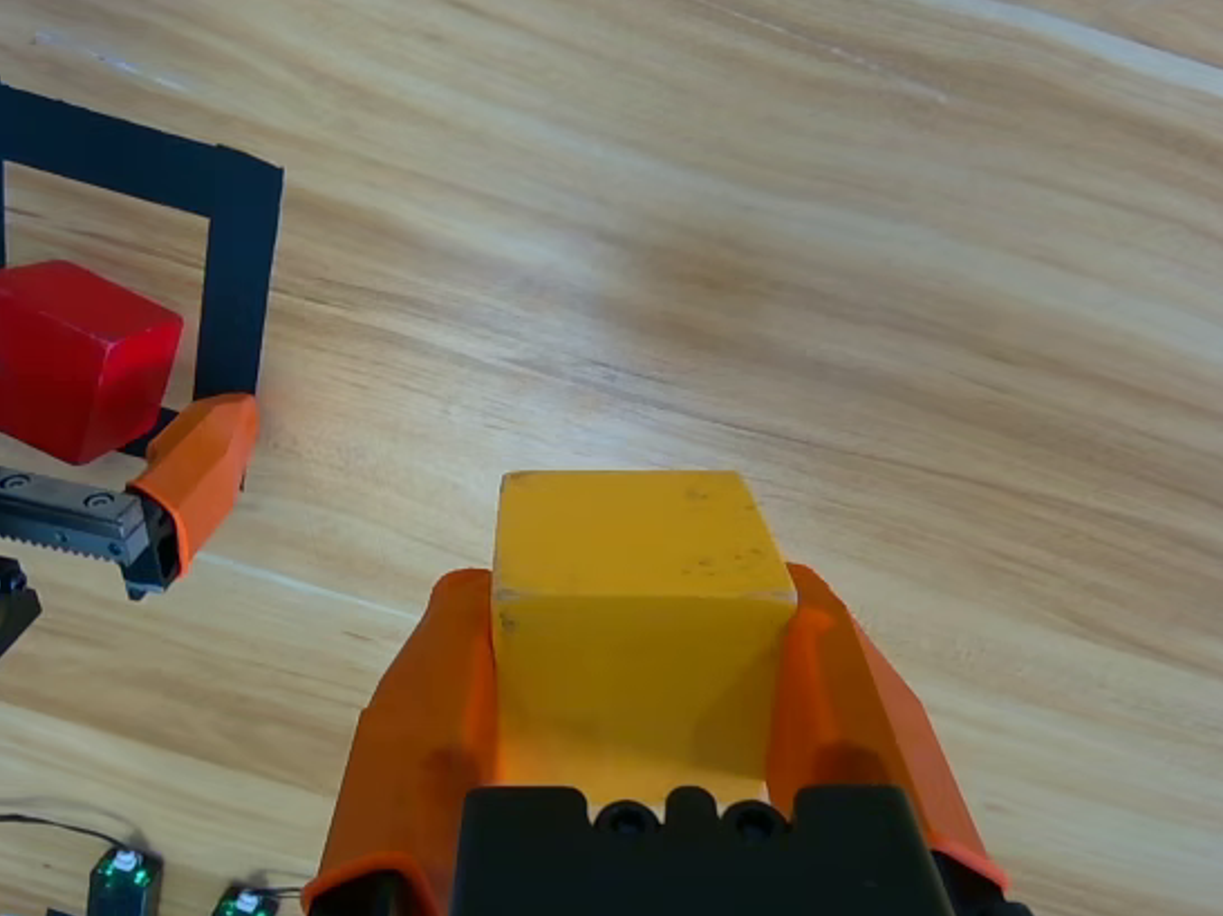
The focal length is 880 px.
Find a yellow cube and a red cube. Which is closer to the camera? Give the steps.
Yellow cube: pixel (643, 594), depth: about 12.0 cm
Red cube: pixel (66, 354), depth: about 23.2 cm
Compare the depths: 12.0 < 23.2
Closer: yellow cube
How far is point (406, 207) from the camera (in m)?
0.248
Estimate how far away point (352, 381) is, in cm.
27.1
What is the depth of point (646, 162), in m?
0.237
